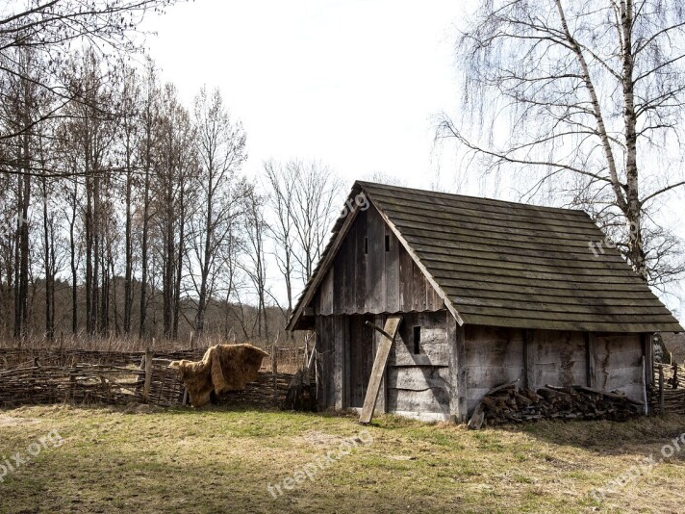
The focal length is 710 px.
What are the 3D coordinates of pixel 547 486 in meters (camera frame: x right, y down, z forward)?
(2.76, 3.09, 9.55)

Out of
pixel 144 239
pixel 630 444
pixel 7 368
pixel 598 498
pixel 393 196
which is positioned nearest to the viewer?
pixel 598 498

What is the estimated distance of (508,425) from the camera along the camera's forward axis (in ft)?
44.6

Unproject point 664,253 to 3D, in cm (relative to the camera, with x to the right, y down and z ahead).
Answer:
(1508, -16, 3325)

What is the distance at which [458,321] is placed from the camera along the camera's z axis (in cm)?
1301

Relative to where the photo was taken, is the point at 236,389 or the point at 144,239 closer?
the point at 236,389

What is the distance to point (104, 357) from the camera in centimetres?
2298

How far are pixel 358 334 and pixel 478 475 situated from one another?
677cm

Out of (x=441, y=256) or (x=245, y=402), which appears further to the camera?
(x=245, y=402)

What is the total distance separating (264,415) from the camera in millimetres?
15891

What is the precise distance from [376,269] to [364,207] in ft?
4.84

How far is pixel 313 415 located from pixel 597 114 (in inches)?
421

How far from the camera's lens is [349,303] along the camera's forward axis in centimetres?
1647

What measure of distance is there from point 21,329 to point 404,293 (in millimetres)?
21832

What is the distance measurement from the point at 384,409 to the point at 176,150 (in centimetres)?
2428

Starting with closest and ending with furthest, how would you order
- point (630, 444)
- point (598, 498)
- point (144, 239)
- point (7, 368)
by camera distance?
point (598, 498)
point (630, 444)
point (7, 368)
point (144, 239)

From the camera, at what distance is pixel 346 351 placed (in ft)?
54.9

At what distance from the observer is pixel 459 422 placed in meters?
13.6

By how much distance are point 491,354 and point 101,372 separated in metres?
9.12

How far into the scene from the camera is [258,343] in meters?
37.6

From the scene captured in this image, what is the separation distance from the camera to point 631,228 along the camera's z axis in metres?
18.3

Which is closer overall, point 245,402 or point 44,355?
point 245,402

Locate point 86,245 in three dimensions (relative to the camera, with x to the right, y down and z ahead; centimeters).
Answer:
(-1240, -53, 3431)
